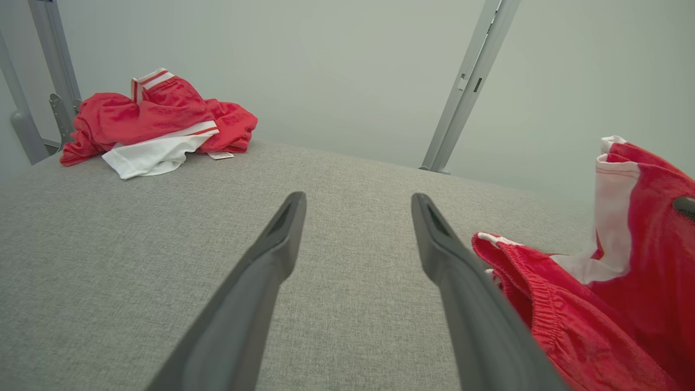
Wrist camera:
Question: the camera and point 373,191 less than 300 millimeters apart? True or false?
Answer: False

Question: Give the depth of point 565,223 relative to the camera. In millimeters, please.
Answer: 400 millimeters

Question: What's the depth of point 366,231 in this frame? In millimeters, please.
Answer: 287 millimeters

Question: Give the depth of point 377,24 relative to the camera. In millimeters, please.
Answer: 591 millimeters

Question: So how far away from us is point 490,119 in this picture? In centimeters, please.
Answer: 70.7 centimeters

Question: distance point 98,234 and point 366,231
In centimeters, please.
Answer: 24.5 centimeters

